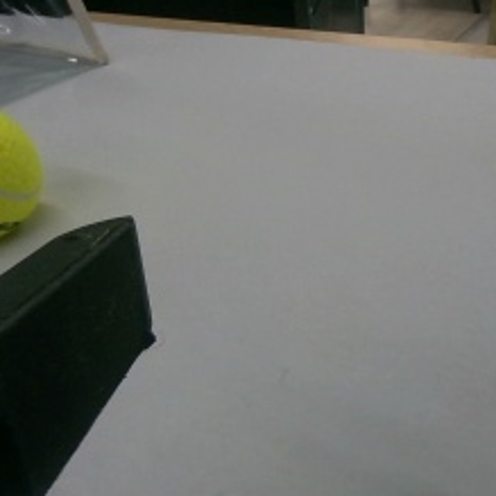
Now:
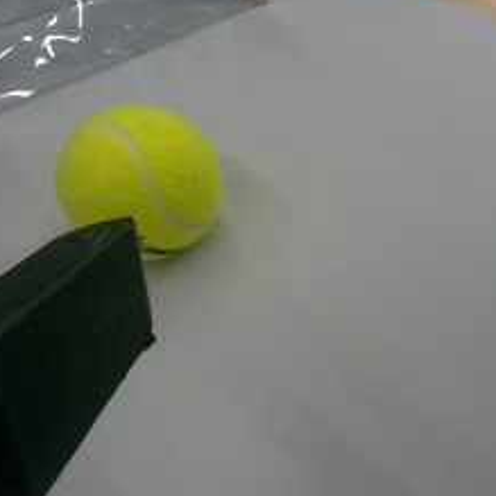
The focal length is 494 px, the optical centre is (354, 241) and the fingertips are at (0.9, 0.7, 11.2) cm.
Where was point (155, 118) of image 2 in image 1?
out of view
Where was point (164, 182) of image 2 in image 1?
out of view
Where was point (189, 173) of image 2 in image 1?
out of view
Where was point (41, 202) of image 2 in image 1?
out of view
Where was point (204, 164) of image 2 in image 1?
[13, 136]
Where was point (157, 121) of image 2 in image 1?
out of view
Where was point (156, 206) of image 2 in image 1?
out of view
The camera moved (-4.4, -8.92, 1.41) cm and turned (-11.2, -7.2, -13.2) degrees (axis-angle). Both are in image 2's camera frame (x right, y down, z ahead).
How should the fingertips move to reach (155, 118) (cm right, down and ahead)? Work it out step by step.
Match in image 1: out of view, so can't triangulate
Estimated depth: about 19.9 cm
Right of the camera = (x - centre x) * depth / focal length = (155 - 354) * 19.9 / 494 = -8.0 cm
Down from the camera = (y - centre y) * depth / focal length = (118 - 241) * 19.9 / 494 = -5.0 cm
Offset = (right, down, depth) - fingertips = (-8.0, -5.0, 19.9) - (0.9, 0.7, 11.2) = (-8.9, -5.7, 8.7) cm
Would closing now pinch that exact spot? no
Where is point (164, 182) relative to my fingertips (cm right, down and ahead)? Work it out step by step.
Match in image 1: out of view, so can't triangulate
Estimated depth: about 19.3 cm
Right of the camera = (x - centre x) * depth / focal length = (164 - 354) * 19.3 / 494 = -7.4 cm
Down from the camera = (y - centre y) * depth / focal length = (182 - 241) * 19.3 / 494 = -2.3 cm
Offset = (right, down, depth) - fingertips = (-7.4, -2.3, 19.3) - (0.9, 0.7, 11.2) = (-8.3, -3.0, 8.1) cm
Would closing now pinch that exact spot? no
